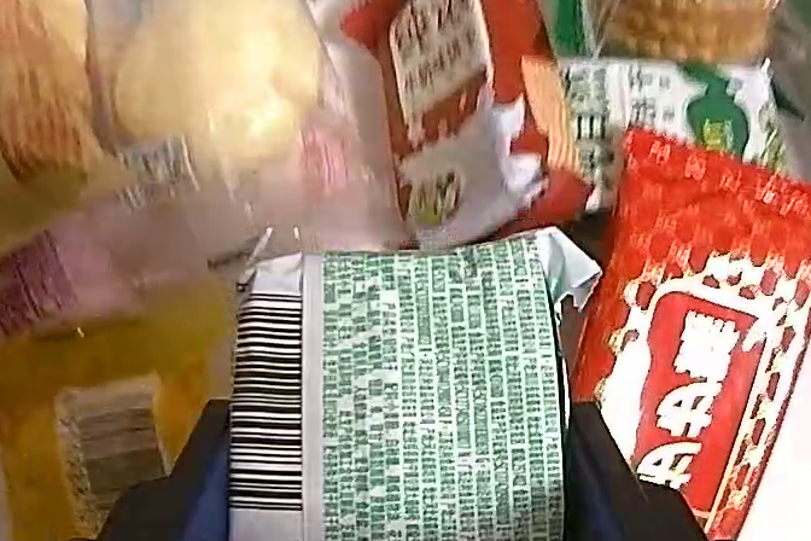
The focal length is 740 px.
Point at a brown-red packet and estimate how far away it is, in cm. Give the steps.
Position in the image: (450, 33)
Endpoints: (386, 95), (550, 53)
Span in the image = √((550 − 386)² + (95 − 53)²) = 169 px
Physical span ≈ 4.3 cm
Distance from the camera = focal length × physical span ÷ span in the image = 740 × 4.3 ÷ 169 = 18.8 cm
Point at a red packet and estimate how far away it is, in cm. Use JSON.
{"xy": [705, 306], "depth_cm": 15.8}
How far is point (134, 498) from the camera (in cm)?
9.0
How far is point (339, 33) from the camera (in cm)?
22.1
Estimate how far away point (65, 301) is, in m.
0.17
